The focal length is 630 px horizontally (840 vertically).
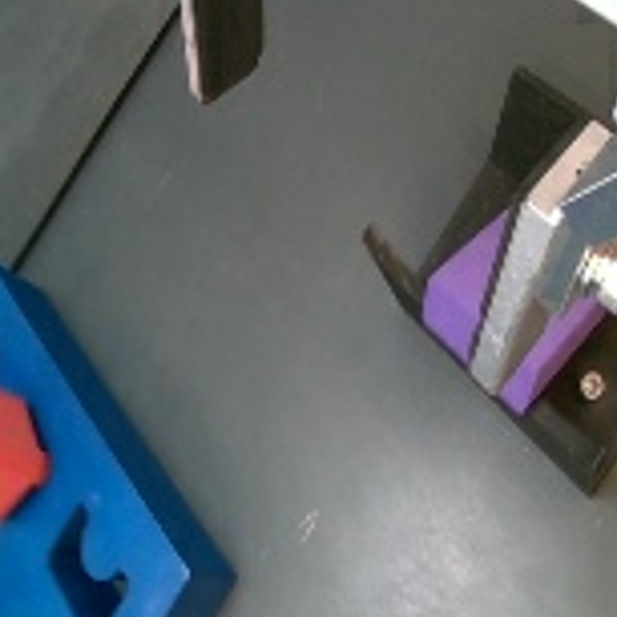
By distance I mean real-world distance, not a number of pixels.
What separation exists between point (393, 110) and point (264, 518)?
19.5 centimetres

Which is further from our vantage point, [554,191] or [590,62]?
[590,62]

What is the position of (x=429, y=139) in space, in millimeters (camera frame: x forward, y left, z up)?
(369, -71, 74)

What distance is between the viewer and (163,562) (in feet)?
1.023

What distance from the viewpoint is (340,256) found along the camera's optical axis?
37.2 cm

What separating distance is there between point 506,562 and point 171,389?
0.210 metres

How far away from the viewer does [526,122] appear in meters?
0.321

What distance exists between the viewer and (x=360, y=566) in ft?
1.067

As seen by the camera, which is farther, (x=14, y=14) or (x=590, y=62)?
(x=14, y=14)

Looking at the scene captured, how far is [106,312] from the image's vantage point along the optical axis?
0.430 m

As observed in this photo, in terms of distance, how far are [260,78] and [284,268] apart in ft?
0.356

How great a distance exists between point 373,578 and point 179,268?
0.639 ft

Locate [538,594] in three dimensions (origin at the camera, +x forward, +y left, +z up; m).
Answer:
(0.291, -0.107, -0.100)

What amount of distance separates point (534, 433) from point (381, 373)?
8.9 centimetres

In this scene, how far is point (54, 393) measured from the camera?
36.5 cm

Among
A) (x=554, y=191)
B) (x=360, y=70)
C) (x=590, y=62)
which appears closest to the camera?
(x=554, y=191)

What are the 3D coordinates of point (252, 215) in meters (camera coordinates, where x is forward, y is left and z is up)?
(0.403, 0.036, 0.044)

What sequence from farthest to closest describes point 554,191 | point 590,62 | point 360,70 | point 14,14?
1. point 14,14
2. point 360,70
3. point 590,62
4. point 554,191

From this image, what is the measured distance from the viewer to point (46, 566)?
338 millimetres

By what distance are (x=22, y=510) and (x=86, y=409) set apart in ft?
0.181

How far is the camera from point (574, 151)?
0.343 feet

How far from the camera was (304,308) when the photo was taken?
373mm

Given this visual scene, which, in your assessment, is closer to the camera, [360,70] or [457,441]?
[457,441]
